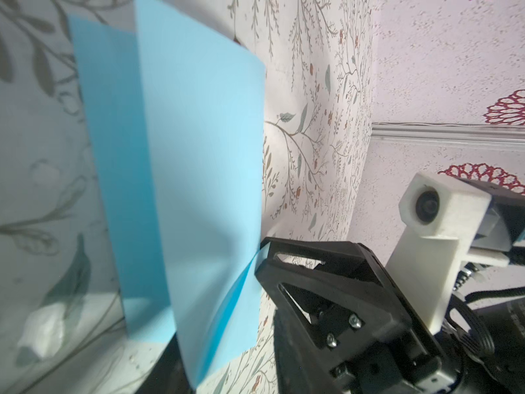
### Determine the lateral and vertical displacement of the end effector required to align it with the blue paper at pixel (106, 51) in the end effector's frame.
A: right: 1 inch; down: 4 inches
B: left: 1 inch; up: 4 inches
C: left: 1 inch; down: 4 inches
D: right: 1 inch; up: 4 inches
B

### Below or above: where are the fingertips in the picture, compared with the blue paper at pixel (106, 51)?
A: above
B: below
B

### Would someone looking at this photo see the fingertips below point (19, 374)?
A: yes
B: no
B

